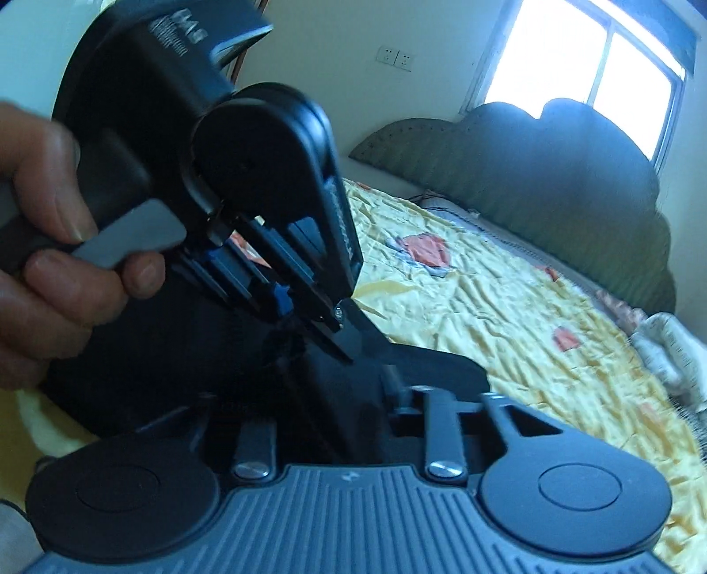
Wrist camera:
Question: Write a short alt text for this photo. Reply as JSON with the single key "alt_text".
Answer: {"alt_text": "A hand holds a black gripper-like device over dark material on a bed with a yellow patterned cover, seen from a low, tilted camera."}

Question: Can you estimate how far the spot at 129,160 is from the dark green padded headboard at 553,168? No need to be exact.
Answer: around 160 centimeters

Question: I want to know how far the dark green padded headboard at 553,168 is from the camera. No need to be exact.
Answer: around 122 centimeters

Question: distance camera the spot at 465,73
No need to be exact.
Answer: around 118 centimeters

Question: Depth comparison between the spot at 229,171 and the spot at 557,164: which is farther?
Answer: the spot at 557,164

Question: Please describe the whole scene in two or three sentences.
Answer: The tilted view shows a bedroom with a yellow patterned cover on the bed, a scalloped headboard and a bright window behind it. On the left, a hand grips a black handheld device above some dark material on the bed. Black and grey gripper parts fill the bottom of the view.

